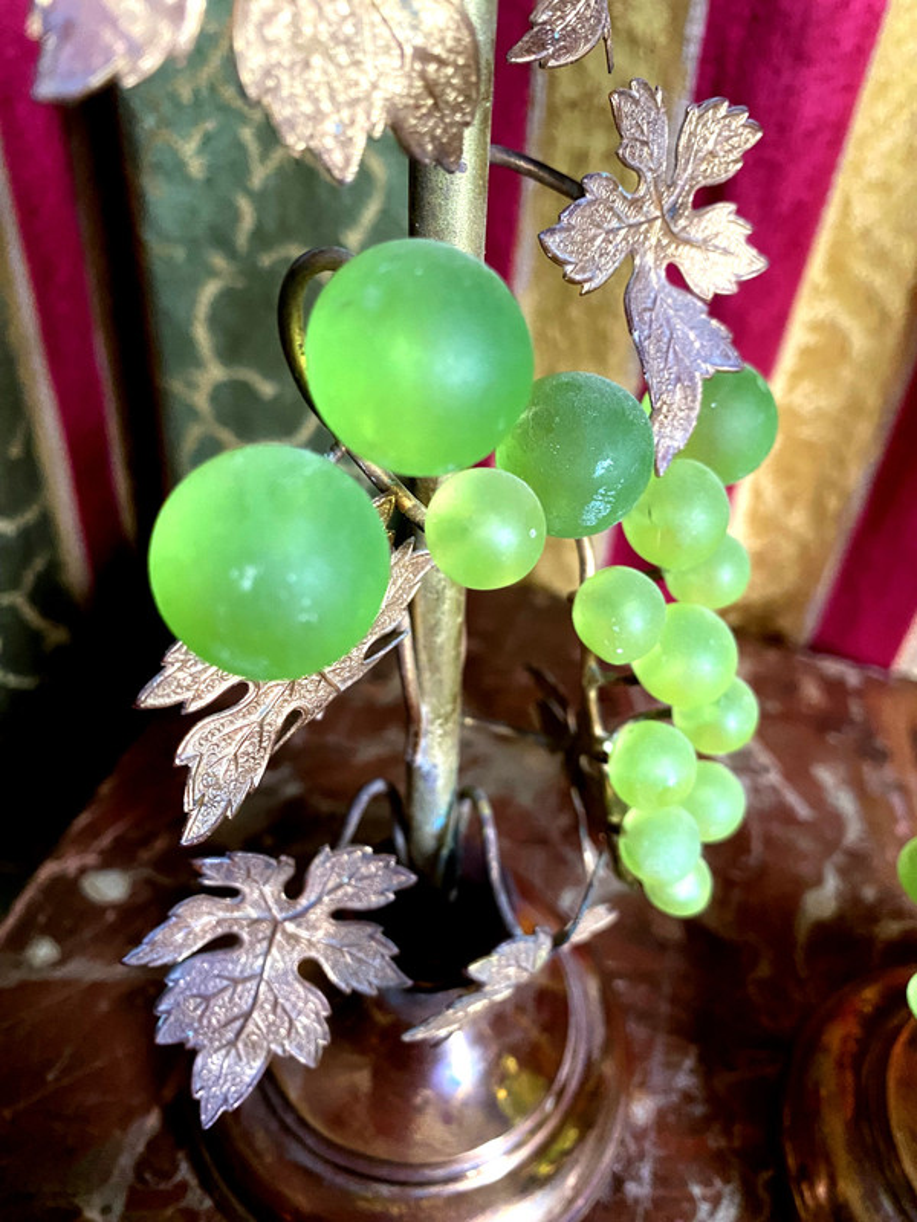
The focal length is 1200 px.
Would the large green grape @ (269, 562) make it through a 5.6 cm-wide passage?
Yes.
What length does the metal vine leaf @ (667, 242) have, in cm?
4.7 cm.
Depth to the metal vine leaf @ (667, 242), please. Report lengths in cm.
15.6 cm.
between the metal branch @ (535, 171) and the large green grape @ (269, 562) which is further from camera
The metal branch.
